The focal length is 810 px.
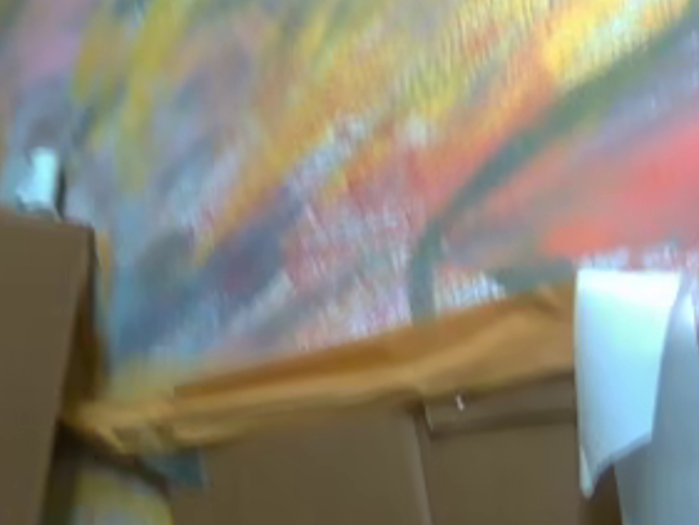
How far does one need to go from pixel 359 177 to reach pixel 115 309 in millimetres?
210

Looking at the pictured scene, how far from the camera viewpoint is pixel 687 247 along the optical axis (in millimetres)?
396

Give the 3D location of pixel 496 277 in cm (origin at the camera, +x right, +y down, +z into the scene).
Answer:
(7.3, 0.8, 43.5)

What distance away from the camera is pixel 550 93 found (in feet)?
1.443

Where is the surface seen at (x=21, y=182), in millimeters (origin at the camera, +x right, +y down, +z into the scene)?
(-271, -67, 639)

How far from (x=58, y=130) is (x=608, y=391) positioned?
46.2cm

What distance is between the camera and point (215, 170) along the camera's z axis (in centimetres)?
54.3

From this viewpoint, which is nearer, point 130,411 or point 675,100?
point 675,100

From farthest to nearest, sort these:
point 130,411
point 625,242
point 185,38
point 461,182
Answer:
point 185,38, point 130,411, point 461,182, point 625,242

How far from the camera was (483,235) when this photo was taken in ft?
1.457

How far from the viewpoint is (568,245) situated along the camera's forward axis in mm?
421

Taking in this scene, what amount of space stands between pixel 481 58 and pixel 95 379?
0.339m

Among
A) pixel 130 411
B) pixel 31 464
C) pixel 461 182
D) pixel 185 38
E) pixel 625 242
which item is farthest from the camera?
pixel 185 38

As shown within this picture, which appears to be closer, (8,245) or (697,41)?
(697,41)

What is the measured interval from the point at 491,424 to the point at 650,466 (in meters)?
0.076

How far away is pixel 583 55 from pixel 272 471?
287 mm

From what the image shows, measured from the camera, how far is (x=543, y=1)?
1.475ft

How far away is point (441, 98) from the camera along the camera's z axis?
469mm

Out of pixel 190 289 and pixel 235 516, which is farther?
pixel 190 289

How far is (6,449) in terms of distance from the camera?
1.555 feet

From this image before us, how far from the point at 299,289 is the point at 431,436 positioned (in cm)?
12.0

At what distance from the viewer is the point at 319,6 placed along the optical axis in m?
0.520

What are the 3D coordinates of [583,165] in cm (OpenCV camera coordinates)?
(11.2, -4.7, 42.6)
